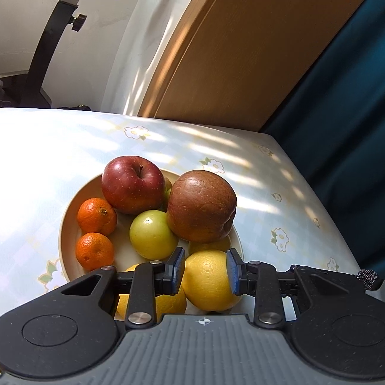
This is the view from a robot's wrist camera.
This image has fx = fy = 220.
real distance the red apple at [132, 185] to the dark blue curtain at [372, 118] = 0.561m
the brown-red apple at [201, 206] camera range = 0.170m
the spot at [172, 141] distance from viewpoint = 0.367m
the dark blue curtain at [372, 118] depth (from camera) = 0.389m
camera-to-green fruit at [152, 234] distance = 0.190m
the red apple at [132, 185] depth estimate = 0.199m
